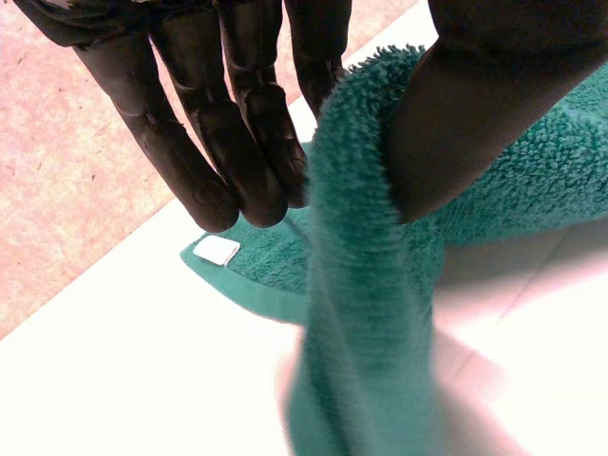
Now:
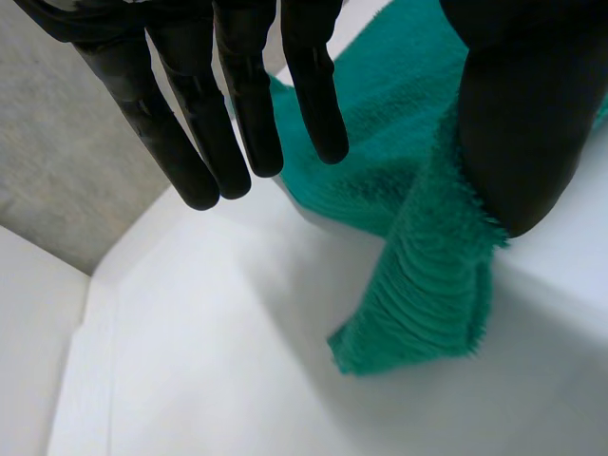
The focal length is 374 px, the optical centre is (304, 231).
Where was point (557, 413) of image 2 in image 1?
out of view
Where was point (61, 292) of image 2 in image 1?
out of view
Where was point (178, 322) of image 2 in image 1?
out of view
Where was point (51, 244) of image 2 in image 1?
out of view
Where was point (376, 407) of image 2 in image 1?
out of view
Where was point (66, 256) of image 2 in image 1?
out of view
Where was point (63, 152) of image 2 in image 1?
out of view
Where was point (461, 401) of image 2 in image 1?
out of view
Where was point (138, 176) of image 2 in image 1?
[11, 293]
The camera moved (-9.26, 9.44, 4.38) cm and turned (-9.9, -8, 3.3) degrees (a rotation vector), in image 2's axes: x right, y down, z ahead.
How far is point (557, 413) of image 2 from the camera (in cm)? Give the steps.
Match in image 1: out of view, so can't triangulate
Estimated depth: about 10.3 cm
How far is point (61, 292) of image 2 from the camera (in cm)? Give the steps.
Match in image 1: out of view, so can't triangulate
Estimated depth: about 46.4 cm
